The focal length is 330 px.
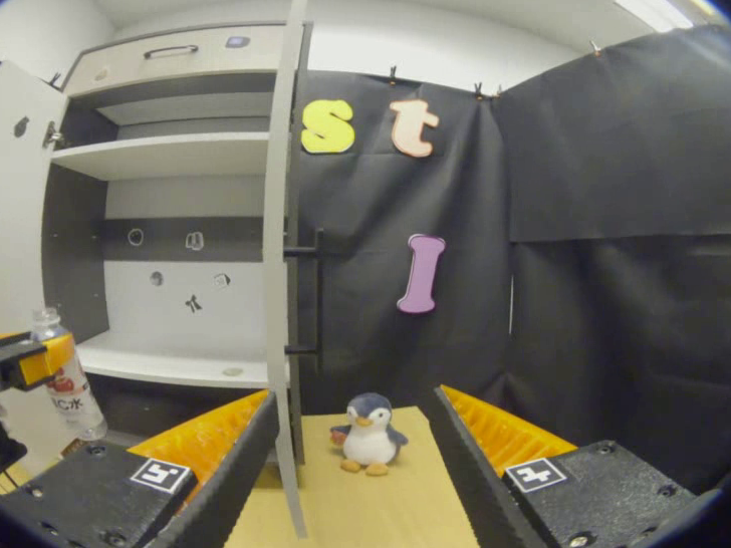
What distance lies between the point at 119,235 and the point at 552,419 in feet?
5.012

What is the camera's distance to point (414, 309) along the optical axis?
111.1 cm

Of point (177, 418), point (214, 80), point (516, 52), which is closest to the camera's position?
point (214, 80)

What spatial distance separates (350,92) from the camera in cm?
104.2

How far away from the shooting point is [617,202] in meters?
0.720

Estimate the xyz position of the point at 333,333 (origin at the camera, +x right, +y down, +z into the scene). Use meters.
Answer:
(-0.103, 0.225, 1.045)

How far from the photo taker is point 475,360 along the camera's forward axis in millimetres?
1169

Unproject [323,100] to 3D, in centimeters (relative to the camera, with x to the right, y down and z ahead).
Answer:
(-14.4, -71.6, 100.8)

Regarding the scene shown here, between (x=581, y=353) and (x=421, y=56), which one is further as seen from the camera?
(x=421, y=56)

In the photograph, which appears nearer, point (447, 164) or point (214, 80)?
point (214, 80)

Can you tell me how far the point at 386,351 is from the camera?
3.591ft

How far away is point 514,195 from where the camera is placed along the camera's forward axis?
1126 mm

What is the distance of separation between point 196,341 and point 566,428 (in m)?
1.241

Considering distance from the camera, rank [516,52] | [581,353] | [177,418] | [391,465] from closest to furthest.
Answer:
[177,418] < [391,465] < [581,353] < [516,52]

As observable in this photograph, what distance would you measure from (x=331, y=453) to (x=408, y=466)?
0.207 metres

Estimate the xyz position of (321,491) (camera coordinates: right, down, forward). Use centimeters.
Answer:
(-9.1, 56.6, 57.1)

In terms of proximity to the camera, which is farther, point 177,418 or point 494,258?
point 494,258

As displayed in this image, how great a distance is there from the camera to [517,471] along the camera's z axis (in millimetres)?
70

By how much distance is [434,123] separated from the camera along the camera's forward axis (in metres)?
1.113

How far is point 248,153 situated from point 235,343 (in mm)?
464

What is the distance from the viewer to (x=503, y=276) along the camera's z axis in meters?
1.164

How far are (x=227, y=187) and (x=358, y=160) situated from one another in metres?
0.543

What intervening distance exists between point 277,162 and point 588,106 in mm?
1085
